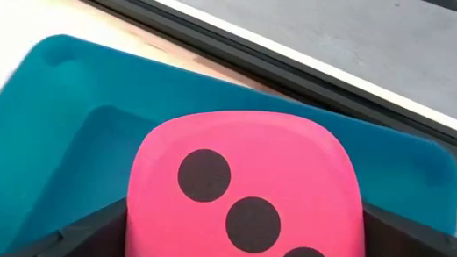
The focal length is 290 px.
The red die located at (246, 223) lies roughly 2.4 centimeters from the fingertips.
